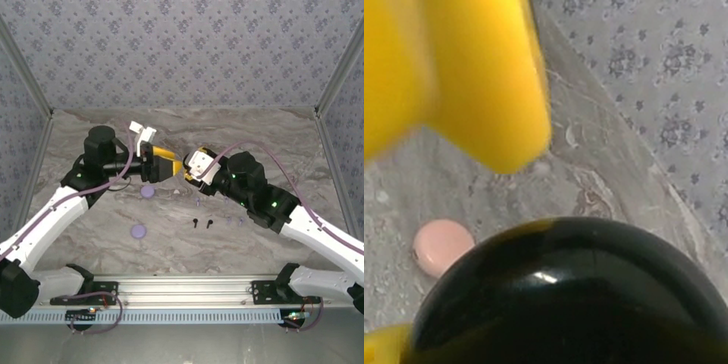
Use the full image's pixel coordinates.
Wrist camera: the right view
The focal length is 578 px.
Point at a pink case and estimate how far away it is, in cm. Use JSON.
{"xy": [444, 246], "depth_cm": 44.8}
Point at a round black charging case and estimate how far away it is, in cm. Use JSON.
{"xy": [571, 316], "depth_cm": 7.2}
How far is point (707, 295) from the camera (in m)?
0.078
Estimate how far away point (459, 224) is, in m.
0.467
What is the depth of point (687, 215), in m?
0.655
